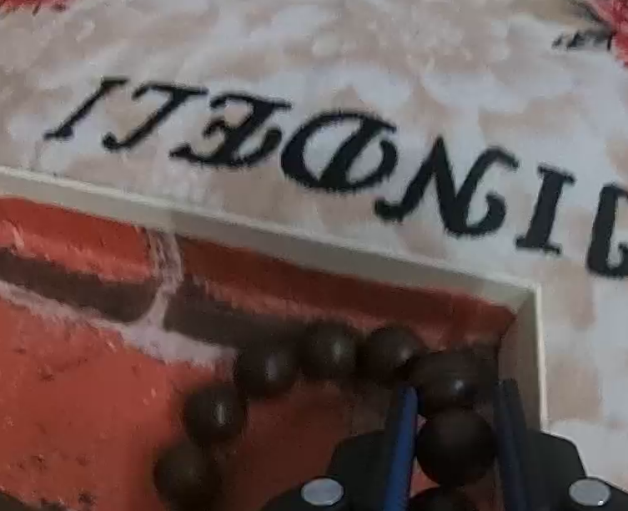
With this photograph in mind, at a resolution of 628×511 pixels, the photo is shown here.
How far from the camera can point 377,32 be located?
10.65 inches

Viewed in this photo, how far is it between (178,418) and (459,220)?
0.415 feet

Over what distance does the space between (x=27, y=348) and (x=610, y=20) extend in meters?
0.42

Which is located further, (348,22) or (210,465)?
(348,22)

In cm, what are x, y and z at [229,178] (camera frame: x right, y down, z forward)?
(-3.5, -3.0, 20.4)

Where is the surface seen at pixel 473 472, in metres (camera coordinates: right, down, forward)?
(0.032, 0.047, 0.099)

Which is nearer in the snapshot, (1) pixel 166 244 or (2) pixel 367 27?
(1) pixel 166 244

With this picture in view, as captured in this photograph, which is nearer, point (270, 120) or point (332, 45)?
point (270, 120)

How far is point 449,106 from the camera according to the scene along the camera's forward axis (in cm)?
23.3

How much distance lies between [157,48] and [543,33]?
23.9cm

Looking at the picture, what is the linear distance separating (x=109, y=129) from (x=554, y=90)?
0.750ft

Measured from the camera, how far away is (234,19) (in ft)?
0.91

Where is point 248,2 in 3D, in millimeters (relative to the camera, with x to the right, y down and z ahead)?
(-48, -152, 289)

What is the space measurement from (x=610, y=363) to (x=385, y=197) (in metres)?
0.11

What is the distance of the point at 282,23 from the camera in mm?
274

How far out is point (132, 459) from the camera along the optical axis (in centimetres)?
14.0

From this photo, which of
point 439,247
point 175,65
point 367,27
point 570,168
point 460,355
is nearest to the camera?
point 460,355

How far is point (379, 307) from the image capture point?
0.16 metres

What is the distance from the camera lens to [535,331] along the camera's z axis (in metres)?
0.13

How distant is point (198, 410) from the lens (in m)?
0.14

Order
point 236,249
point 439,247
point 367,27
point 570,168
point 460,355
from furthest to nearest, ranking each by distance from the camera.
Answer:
point 367,27 → point 570,168 → point 439,247 → point 236,249 → point 460,355

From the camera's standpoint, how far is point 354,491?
0.256 ft

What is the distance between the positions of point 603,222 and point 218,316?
163 millimetres
